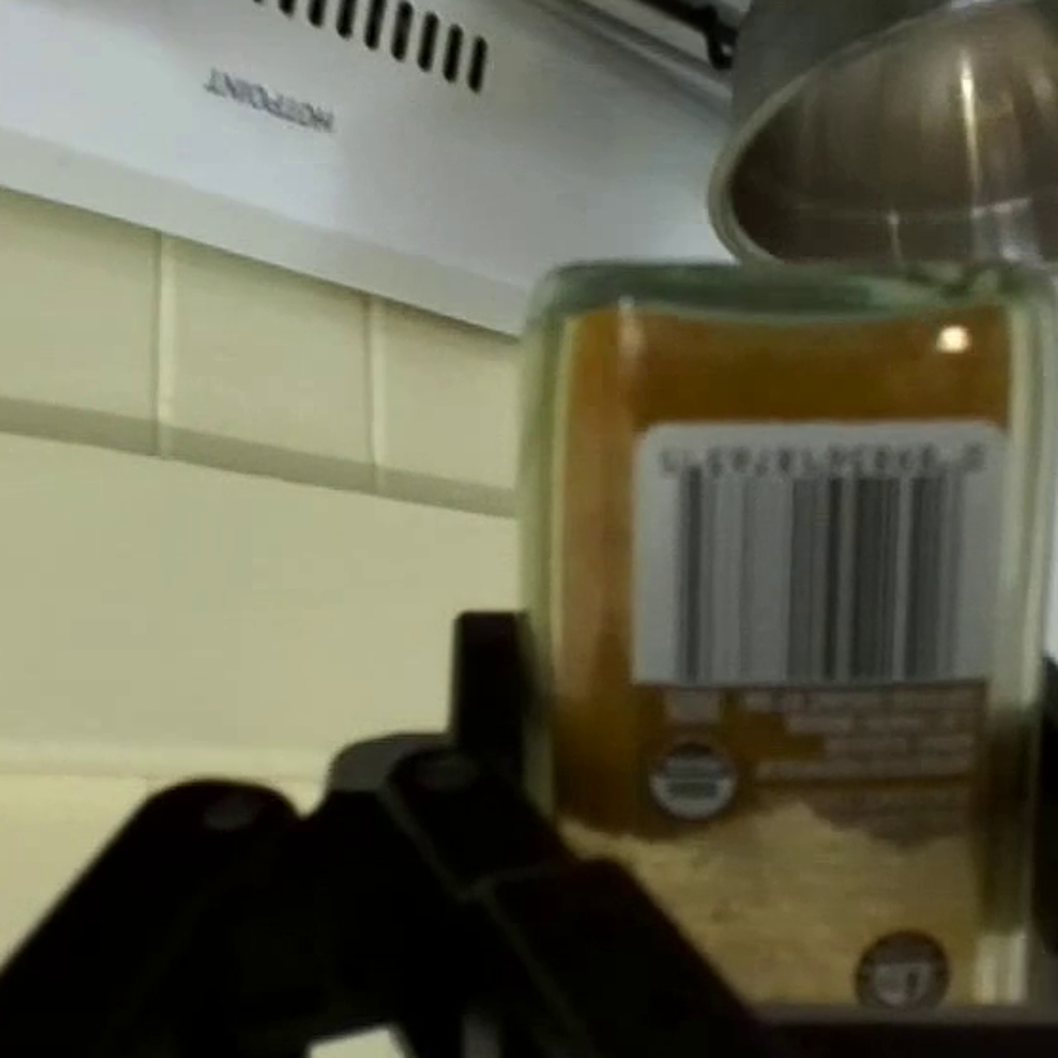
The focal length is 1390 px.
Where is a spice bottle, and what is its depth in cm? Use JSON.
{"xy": [791, 416], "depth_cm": 13.3}
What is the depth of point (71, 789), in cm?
41.4
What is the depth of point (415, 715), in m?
0.476
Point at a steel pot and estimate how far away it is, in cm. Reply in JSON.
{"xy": [1036, 61], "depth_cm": 43.9}
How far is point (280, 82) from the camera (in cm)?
44.8
